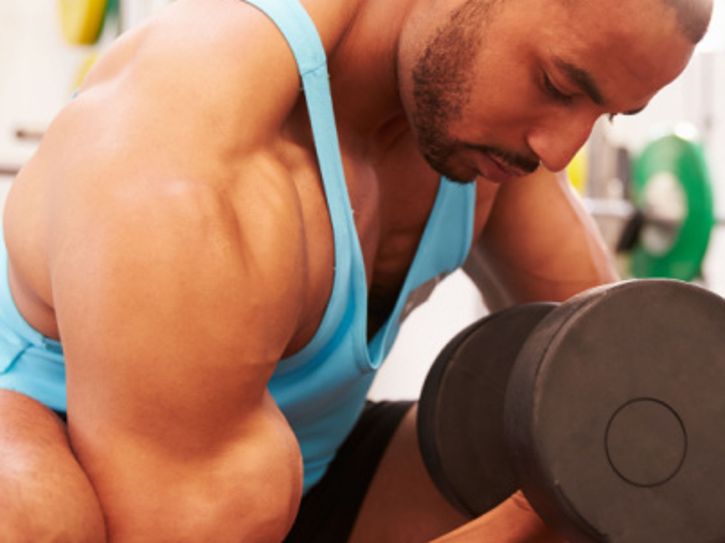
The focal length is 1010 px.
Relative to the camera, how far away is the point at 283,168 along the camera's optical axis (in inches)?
33.7

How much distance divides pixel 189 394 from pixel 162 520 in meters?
0.09

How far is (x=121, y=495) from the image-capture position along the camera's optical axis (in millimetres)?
748

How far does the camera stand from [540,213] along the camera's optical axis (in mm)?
1221

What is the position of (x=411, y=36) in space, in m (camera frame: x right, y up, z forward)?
(0.05, 0.22, 0.94)

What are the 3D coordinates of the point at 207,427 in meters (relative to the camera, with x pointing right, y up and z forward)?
(-0.11, -0.11, 0.74)

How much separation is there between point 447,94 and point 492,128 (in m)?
0.05

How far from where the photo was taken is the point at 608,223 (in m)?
2.94

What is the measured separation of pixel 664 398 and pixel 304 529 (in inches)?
22.7

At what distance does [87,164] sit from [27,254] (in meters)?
0.14

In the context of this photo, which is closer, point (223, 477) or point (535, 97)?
point (223, 477)

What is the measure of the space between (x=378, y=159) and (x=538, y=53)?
0.86 ft

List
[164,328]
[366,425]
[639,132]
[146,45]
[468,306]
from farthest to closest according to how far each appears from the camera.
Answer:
[639,132], [468,306], [366,425], [146,45], [164,328]

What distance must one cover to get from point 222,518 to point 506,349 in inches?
15.1

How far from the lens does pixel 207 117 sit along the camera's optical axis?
80 centimetres

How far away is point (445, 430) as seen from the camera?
100 cm

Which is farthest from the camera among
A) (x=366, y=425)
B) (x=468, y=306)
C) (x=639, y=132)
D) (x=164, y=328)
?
(x=639, y=132)

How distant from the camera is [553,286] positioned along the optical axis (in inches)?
48.2

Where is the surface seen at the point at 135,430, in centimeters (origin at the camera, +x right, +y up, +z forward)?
(-16, -11, 74)

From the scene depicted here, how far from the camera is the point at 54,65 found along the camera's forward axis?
161 inches

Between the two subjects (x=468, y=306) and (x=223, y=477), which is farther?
(x=468, y=306)

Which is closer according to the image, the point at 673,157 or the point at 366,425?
the point at 366,425

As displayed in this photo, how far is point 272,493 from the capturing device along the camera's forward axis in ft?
2.50
